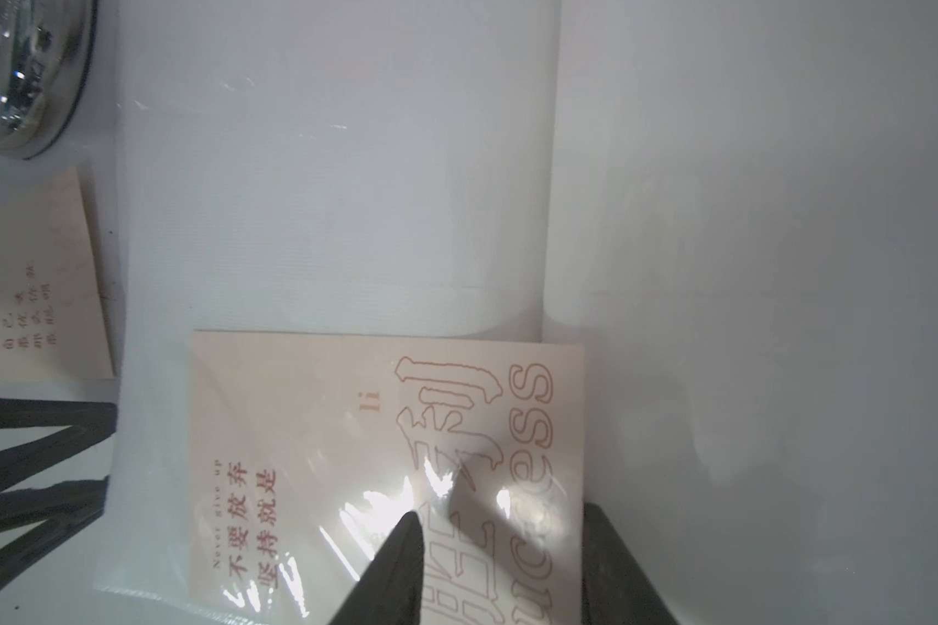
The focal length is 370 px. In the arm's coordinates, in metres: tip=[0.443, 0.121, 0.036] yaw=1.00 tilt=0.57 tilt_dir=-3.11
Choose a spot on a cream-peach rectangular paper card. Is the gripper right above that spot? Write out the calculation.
Cream-peach rectangular paper card: pixel (39, 336)
Where the gripper would land: (494, 498)
Gap right in the picture ≈ -0.275 m
Gap up in the picture ≈ 0.036 m
Picture right, in the arm's axes = (cos(yaw), sin(yaw)) = (cos(1.00), sin(1.00)) = (0.540, 0.841)
Picture up, in the arm's axes = (-sin(yaw), cos(yaw)) = (-0.841, 0.540)
Move = gap right × picture right + gap up × picture up = -0.275 × (0.540, 0.841) + 0.036 × (-0.841, 0.540) = (-0.179, -0.212) m
Target = tip + move = (0.443, 0.121) + (-0.179, -0.212) = (0.264, -0.091) m
Distance to move = √((-0.179)² + (-0.212)²) = 0.277 m
Lined up (within 0.02 m)? 0.277 ≥ 0.02, so no
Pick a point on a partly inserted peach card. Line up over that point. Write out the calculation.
Partly inserted peach card: pixel (347, 430)
Where the gripper would land: (494, 498)
Gap right in the picture ≈ -0.052 m
Gap up in the picture ≈ 0.013 m
Picture right, in the arm's axes = (cos(yaw), sin(yaw)) = (cos(1.00), sin(1.00)) = (0.540, 0.841)
Picture up, in the arm's axes = (-sin(yaw), cos(yaw)) = (-0.841, 0.540)
Move = gap right × picture right + gap up × picture up = -0.052 × (0.540, 0.841) + 0.013 × (-0.841, 0.540) = (-0.039, -0.037) m
Target = tip + move = (0.443, 0.121) + (-0.039, -0.037) = (0.404, 0.084) m
Distance to move = √((-0.039)² + (-0.037)²) = 0.054 m
Lined up already (within 0.02 m)? 0.054 ≥ 0.02, so no
